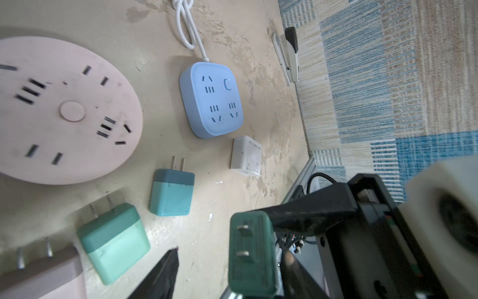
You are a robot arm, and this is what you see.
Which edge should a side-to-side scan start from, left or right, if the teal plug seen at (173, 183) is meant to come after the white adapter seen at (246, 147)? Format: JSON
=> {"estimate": "right"}
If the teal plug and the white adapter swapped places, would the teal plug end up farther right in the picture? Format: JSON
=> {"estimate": "yes"}
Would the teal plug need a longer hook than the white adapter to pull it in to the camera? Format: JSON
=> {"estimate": "no"}
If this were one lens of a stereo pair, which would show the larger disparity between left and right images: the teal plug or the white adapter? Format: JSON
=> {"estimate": "the teal plug"}
